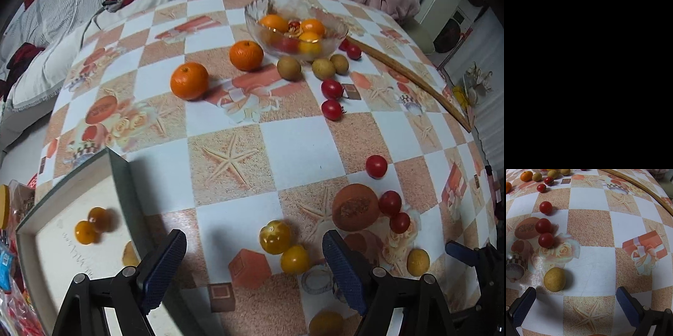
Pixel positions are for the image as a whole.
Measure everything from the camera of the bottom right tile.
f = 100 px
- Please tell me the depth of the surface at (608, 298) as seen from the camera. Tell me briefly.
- The distance from the camera to the surface at (608, 298) is 111 mm.
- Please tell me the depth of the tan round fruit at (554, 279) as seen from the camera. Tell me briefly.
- The distance from the camera to the tan round fruit at (554, 279) is 89 mm.
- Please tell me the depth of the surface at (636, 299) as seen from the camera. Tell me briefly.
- The distance from the camera to the surface at (636, 299) is 79 mm.
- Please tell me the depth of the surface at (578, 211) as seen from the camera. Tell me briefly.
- The distance from the camera to the surface at (578, 211) is 142 mm.
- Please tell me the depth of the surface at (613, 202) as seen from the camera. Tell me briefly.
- The distance from the camera to the surface at (613, 202) is 156 mm.
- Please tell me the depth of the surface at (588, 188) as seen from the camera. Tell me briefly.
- The distance from the camera to the surface at (588, 188) is 162 mm.
